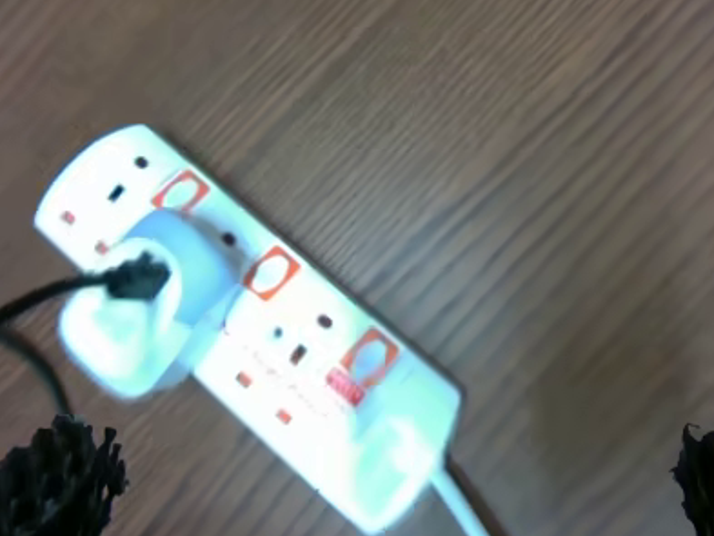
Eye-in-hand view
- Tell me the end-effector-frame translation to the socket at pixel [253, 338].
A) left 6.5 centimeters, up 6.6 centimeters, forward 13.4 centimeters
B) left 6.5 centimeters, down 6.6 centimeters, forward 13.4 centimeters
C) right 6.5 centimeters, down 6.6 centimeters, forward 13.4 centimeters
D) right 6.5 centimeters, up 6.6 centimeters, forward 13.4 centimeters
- B
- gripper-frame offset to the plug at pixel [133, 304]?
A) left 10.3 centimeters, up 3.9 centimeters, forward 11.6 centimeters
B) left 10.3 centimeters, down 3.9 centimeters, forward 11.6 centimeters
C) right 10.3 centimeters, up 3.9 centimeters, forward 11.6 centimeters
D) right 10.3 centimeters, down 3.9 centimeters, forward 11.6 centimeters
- B
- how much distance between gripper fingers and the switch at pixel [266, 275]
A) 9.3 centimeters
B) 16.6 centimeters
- B
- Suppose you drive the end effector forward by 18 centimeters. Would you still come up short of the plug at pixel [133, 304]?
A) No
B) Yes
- A
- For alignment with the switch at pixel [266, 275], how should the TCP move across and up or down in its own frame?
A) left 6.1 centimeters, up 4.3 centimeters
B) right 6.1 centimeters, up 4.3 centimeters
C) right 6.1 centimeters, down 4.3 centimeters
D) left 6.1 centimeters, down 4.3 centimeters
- D
